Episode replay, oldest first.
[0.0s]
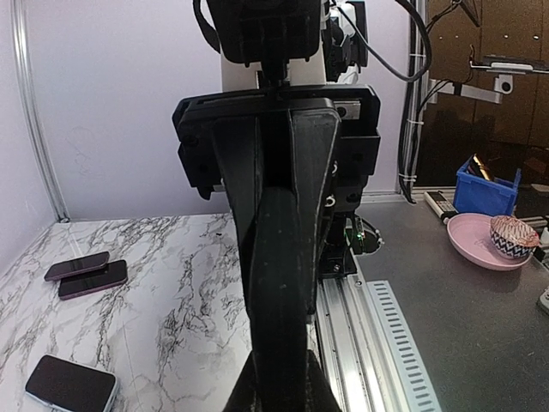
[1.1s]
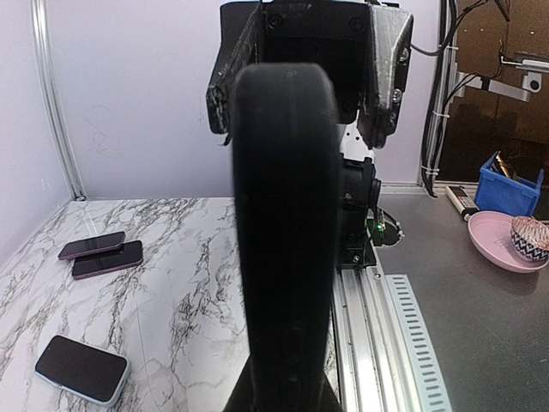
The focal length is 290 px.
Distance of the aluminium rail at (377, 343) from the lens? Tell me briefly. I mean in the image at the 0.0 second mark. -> Around 347 mm.
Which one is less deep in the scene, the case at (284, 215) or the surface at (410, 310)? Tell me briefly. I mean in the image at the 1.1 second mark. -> The nearer one is the case at (284, 215).
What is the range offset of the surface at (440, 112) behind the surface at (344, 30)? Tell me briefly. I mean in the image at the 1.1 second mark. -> 465 mm, approximately.
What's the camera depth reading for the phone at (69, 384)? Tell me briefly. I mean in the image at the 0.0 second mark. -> About 264 mm from the camera.
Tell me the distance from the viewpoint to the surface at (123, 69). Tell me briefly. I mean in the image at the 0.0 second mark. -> It's about 570 mm away.
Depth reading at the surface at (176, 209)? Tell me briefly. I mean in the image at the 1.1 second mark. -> It's 629 mm away.
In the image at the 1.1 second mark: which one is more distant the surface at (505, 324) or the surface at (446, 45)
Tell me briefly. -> The surface at (446, 45) is more distant.
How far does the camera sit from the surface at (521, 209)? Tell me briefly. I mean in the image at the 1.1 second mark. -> The camera is 495 mm from the surface at (521, 209).
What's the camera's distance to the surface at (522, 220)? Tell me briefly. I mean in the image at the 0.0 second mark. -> I'd say 577 mm.
